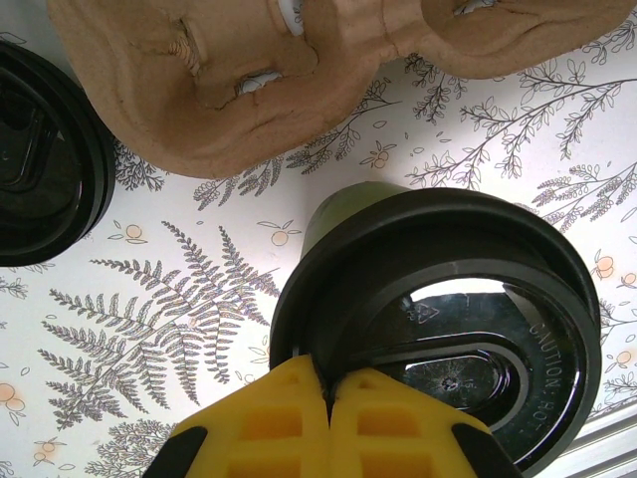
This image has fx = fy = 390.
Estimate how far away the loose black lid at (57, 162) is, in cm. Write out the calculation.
Physical span ≈ 7.6 cm
Edge pixels: (57, 68), (57, 255)
Span in the image = 255 − 68 = 187 px
Depth = focal length × physical span ÷ span in the image = 390 × 7.6 ÷ 187 = 15.9 cm
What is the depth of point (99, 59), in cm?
13.3
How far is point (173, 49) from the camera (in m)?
0.164
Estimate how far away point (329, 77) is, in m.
0.148
